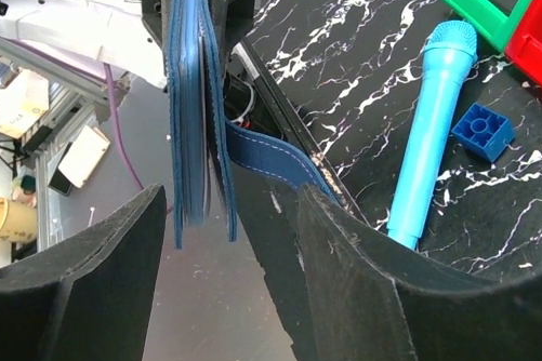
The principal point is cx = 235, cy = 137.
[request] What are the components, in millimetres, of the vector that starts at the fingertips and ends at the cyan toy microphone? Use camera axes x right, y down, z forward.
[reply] (205, -96, 251)
